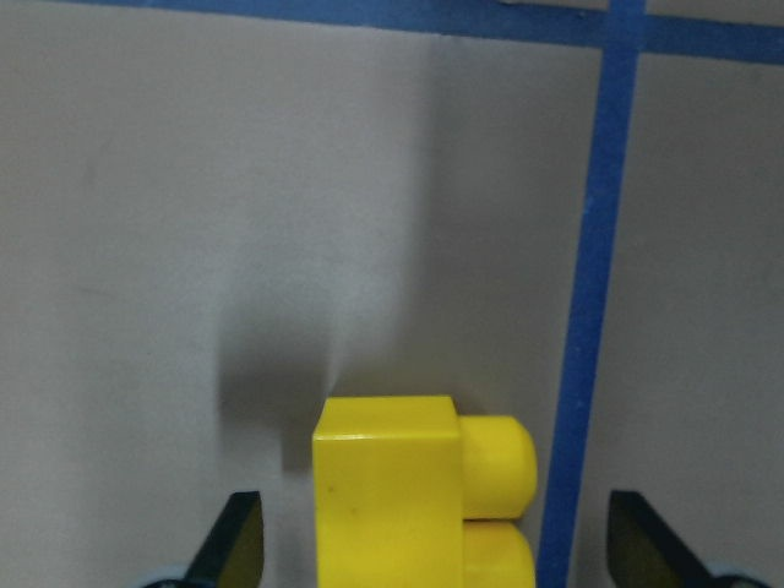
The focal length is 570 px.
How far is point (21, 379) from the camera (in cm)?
16.9
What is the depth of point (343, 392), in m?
0.169
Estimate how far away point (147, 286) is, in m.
0.165
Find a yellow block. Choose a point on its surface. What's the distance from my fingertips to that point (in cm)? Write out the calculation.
Where the fingertips would meet: at (439, 499), depth ≈ 16.0 cm
Yellow block: at (404, 502), depth ≈ 14.1 cm
Ahead = object depth - fingertip depth = 14.1 - 16.0 = -1.9 cm
Right of the fingertips ≈ -1.0 cm
Down from the fingertips ≈ -0.6 cm
Distance = √(ahead² + right² + down²) = √((-1.9)² + (-1.0)² + (-0.6)²) = 2.2 cm
